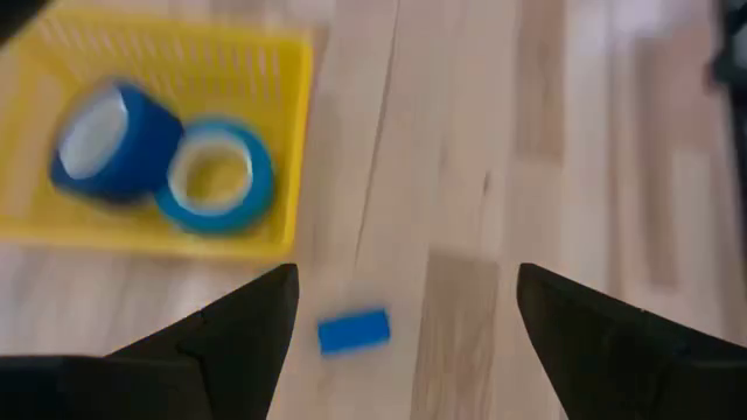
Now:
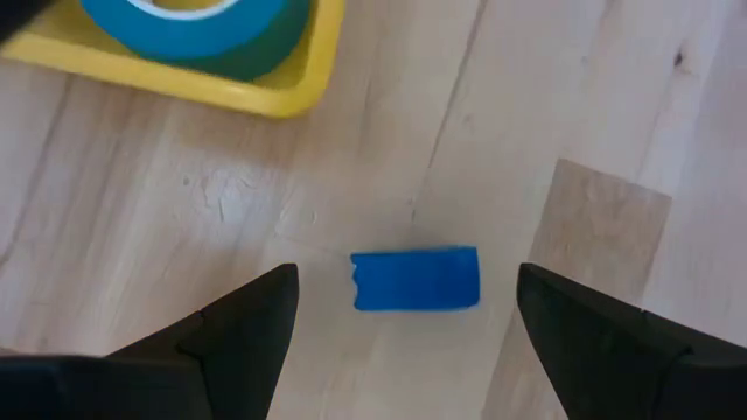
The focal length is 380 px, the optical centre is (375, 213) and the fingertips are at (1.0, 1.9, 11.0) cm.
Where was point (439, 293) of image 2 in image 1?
[366, 336]
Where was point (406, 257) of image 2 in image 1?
[346, 321]
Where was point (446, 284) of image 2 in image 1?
[369, 330]
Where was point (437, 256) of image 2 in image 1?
[362, 317]
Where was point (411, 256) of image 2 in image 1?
[349, 320]
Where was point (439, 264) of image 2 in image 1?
[364, 321]
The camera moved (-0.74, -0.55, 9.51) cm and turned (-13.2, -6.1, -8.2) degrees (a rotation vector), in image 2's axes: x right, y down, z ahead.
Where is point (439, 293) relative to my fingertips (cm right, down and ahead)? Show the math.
In image 1: (366, 336)
Lens distortion: small
Without the rotation = (366, 336) rotated by (13.2, 6.1, 8.2) degrees = (395, 245)
Parallax in y = 245 - 293 = -48 px
Pixels from centre = 245 - 213 = 32 px
Depth = (focal length * move down - pixels from centre * move ahead) / parallax = (380 * (-0.55) - 32 * 9.51) / (-48) = (-209 - 304.32) / (-48) = -513.32 / (-48) = 10.7 cm
Right of the camera = (x - centre x) * depth / focal length = (439 - 375) * 10.7 / 380 = 1.8 cm
Down from the camera = (y - centre y) * depth / focal length = (293 - 213) * 10.7 / 380 = 2.3 cm
Offset = (right, down, depth) - fingertips = (1.8, 2.3, 10.7) - (1.0, 1.9, 11.0) = (0.8, 0.4, -0.3) cm
Would closing now pinch that exact spot? yes
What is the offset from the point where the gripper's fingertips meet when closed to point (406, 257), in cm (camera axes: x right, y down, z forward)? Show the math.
In image 1: (346, 321)
Lens distortion: small
Without the rotation = (346, 321) rotated by (13.2, 6.1, 8.2) degrees = (378, 229)
Parallax in x = 378 - 406 = -28 px
Pixels from centre = 378 - 375 = 3 px
Depth = (focal length * move right - pixels from centre * move ahead) / parallax = (380 * (-0.74) - 3 * 9.51) / (-28) = (-281.2 - 28.53) / (-28) = -309.73 / (-28) = 11.1 cm
Right of the camera = (x - centre x) * depth / focal length = (406 - 375) * 11.1 / 380 = 0.9 cm
Down from the camera = (y - centre y) * depth / focal length = (257 - 213) * 11.1 / 380 = 1.3 cm
Offset = (right, down, depth) - fingertips = (0.9, 1.3, 11.1) - (1.0, 1.9, 11.0) = (-0.1, -0.6, 0.1) cm
Would closing now pinch that exact spot? yes
